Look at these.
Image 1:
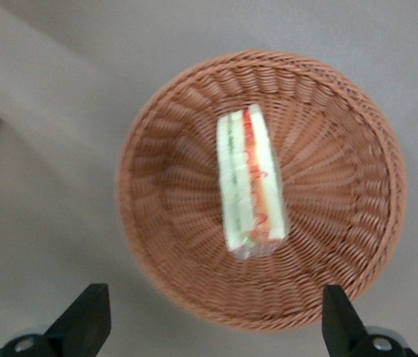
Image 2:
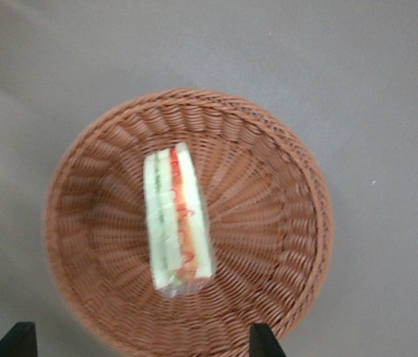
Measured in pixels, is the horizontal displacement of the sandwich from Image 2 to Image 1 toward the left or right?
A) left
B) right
B
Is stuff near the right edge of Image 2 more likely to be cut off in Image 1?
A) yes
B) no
A
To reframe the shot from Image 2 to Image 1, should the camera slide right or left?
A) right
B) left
B
